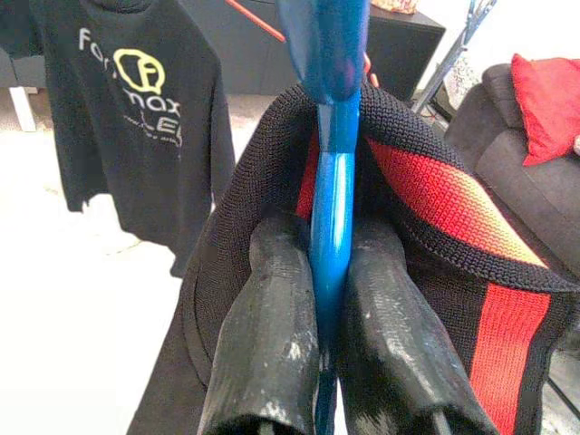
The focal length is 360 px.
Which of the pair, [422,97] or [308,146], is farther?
[422,97]

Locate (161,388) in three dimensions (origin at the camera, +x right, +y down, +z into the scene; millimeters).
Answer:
(-55, 73, 158)

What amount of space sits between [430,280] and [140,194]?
691 mm

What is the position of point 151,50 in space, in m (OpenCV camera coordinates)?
(-0.180, -0.223, 0.474)

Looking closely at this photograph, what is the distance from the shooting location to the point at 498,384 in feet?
0.32

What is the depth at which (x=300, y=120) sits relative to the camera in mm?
89

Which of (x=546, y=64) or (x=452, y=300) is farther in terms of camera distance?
(x=546, y=64)

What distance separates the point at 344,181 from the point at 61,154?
0.73 meters

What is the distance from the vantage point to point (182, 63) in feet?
1.56

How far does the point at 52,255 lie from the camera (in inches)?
35.79

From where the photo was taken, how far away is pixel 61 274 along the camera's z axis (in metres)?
0.88

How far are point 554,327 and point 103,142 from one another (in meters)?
0.69

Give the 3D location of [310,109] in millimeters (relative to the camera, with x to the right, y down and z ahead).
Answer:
(5, -27, 87)

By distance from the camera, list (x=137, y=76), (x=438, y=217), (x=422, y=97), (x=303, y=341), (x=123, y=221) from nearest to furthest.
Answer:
(x=303, y=341)
(x=438, y=217)
(x=137, y=76)
(x=123, y=221)
(x=422, y=97)

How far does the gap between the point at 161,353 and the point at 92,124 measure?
1.930ft

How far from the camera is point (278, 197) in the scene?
3.96 inches

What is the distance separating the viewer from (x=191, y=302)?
0.13m

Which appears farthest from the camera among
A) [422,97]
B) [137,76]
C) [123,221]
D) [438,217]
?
[422,97]

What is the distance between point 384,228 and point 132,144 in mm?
621

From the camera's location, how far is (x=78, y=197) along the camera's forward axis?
723 millimetres

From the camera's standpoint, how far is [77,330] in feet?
2.65
